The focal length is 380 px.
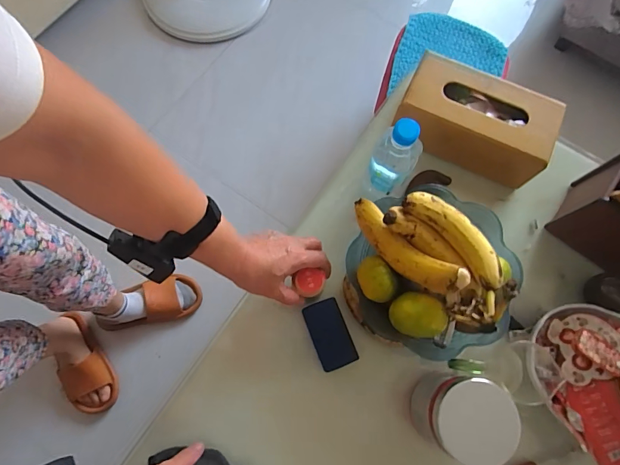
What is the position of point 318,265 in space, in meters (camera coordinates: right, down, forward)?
(0.011, 0.043, 0.499)

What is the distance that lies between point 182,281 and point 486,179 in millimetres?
770

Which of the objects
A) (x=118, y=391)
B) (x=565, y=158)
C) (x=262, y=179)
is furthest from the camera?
(x=262, y=179)

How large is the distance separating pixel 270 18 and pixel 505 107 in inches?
39.20

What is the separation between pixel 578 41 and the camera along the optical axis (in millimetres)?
1244

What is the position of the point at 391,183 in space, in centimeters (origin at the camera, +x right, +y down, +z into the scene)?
(11.7, -7.0, 54.7)

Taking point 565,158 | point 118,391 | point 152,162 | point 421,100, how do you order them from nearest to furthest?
point 152,162 → point 421,100 → point 565,158 → point 118,391

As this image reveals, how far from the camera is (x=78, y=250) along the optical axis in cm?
69.8

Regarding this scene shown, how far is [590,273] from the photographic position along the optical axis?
569 mm

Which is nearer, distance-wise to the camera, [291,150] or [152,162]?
[152,162]

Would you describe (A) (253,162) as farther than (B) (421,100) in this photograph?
Yes

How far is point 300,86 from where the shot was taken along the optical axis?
129.7cm

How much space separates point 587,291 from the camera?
56.4 cm

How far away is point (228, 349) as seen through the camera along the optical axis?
930mm

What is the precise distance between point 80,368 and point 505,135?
102.8 cm

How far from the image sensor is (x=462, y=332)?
498 millimetres

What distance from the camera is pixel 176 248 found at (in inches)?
15.15

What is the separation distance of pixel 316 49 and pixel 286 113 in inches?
10.12

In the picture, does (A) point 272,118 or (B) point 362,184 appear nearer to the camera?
(B) point 362,184

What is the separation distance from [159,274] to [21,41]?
9.99 inches

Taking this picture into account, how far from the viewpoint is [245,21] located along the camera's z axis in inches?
50.57

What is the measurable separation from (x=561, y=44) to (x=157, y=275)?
1516 mm

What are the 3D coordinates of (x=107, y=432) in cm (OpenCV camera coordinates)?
(-49.3, 48.6, 93.3)
